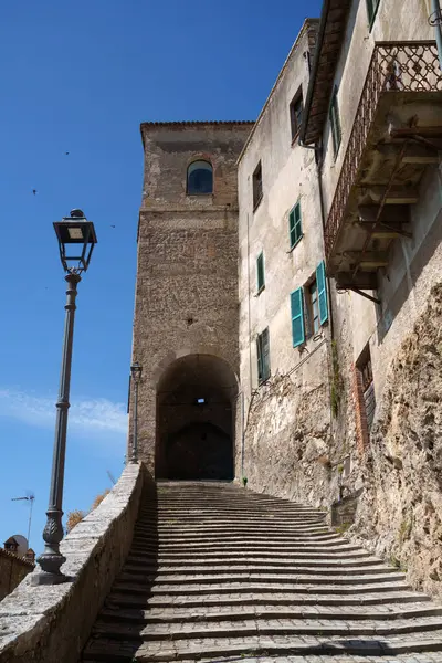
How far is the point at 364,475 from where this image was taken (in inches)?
385

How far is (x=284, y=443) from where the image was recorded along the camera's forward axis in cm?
1522

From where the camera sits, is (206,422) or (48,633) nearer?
(48,633)

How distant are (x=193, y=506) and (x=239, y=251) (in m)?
11.7

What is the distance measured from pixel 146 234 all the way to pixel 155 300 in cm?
279

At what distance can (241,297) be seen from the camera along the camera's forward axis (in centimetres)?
2077

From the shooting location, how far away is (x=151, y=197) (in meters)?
23.2

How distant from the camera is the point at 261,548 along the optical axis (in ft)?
28.7

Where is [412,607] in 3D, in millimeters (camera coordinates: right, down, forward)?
(2068, 2974, 6539)

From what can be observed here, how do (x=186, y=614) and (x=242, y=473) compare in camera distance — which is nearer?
(x=186, y=614)

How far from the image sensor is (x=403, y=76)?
8438mm

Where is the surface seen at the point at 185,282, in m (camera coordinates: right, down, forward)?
(-1.27, -1.74, 21.50)

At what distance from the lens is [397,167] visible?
7.36 meters

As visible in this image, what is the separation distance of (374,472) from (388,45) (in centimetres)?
598

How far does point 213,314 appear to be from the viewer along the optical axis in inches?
822

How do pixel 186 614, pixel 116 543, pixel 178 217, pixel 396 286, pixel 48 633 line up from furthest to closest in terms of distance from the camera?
pixel 178 217, pixel 396 286, pixel 116 543, pixel 186 614, pixel 48 633

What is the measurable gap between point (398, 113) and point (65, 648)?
6154 mm

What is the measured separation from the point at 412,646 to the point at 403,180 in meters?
5.37

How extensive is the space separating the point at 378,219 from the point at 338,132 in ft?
17.6

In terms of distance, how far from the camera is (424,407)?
7.34 metres

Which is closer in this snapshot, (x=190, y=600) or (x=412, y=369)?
(x=190, y=600)

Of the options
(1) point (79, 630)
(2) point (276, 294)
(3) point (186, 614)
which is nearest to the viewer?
(1) point (79, 630)

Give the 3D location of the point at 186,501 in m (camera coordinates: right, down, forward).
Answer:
(-0.72, 3.51, 12.55)
